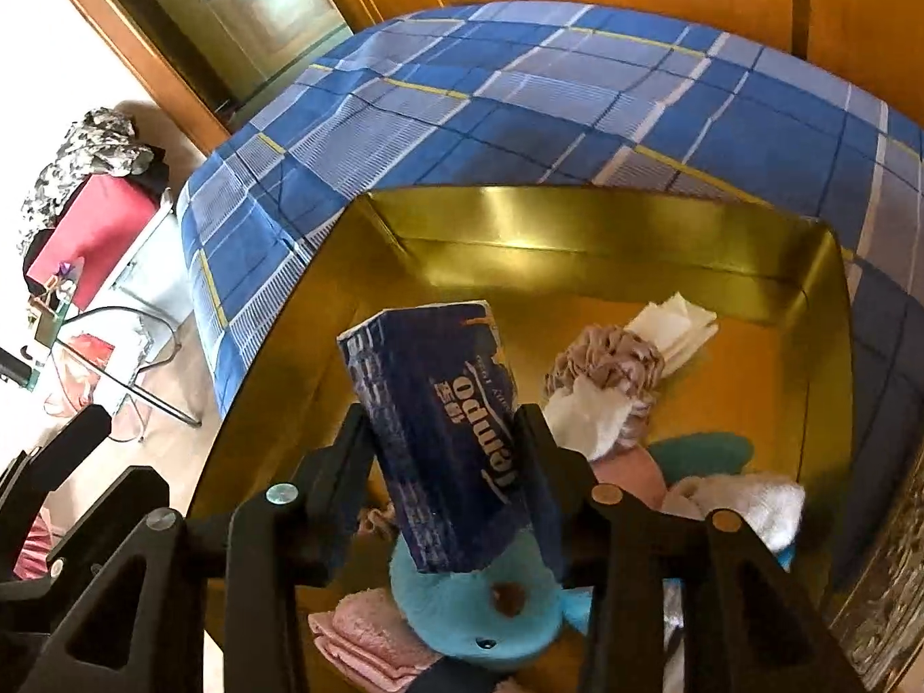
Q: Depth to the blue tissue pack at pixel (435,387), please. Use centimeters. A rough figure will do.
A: The blue tissue pack at pixel (435,387) appears at a camera distance of 10 cm.
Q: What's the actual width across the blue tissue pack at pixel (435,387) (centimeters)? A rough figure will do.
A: The blue tissue pack at pixel (435,387) has a width of 4 cm.
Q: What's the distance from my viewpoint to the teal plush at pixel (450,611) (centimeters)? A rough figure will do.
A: The teal plush at pixel (450,611) lies at roughly 12 cm from the camera.
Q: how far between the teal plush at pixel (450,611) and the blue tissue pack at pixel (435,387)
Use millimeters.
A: The distance separating the teal plush at pixel (450,611) and the blue tissue pack at pixel (435,387) is roughly 87 mm.
